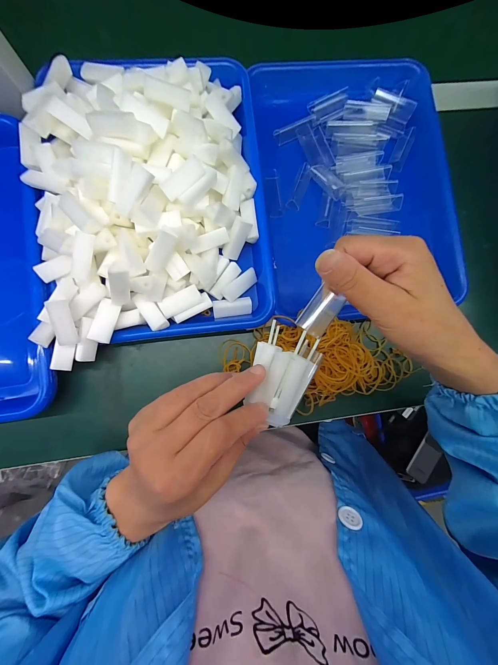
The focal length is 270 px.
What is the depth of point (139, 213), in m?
0.252
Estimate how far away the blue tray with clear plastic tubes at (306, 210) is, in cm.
35.1
